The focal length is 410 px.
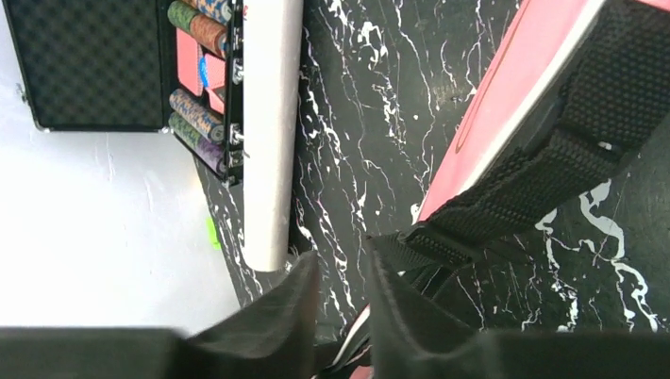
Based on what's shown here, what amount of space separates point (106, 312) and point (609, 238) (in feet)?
2.661

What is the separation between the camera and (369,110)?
44.2cm

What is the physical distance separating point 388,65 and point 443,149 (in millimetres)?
100

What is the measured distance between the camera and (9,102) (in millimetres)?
700

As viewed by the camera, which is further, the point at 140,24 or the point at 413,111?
the point at 140,24

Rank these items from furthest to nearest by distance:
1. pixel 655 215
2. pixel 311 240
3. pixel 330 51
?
pixel 311 240, pixel 330 51, pixel 655 215

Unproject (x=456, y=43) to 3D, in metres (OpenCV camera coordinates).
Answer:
(0.103, -0.124, 0.347)

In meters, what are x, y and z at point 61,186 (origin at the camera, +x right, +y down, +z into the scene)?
(-0.486, -0.005, 0.737)

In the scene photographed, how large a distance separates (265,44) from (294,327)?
42.0cm

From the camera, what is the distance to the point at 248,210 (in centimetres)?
57.6

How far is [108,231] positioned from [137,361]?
0.854m

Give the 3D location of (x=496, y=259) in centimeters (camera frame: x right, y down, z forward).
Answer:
(15.0, 6.5, 37.0)

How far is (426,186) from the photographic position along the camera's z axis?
16.21 inches

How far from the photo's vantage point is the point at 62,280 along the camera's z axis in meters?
0.724

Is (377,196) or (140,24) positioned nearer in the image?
(377,196)

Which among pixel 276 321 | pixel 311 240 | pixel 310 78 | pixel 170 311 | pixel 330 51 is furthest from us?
pixel 170 311

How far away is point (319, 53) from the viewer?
47.6 cm

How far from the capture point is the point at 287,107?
505 millimetres

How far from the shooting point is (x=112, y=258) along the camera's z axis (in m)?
0.778

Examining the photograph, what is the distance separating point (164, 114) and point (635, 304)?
0.749 metres

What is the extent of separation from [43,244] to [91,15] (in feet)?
1.285

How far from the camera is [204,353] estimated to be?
42mm

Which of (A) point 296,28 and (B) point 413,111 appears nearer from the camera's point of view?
(B) point 413,111
